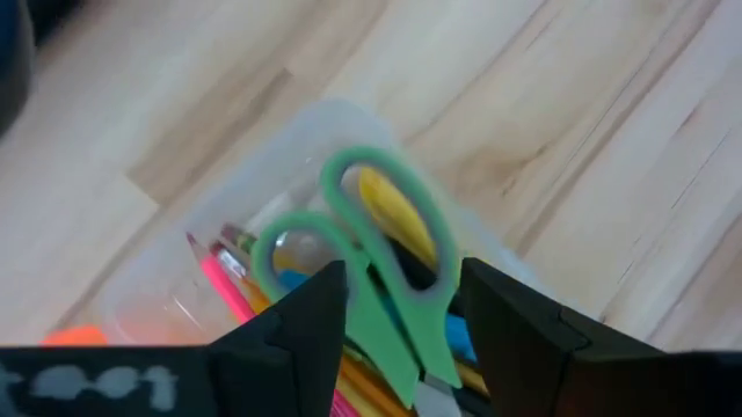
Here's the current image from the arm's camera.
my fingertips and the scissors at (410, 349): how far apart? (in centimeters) 6.1 cm
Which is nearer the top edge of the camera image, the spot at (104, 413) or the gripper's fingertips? the gripper's fingertips
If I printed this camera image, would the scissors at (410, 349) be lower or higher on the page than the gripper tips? lower
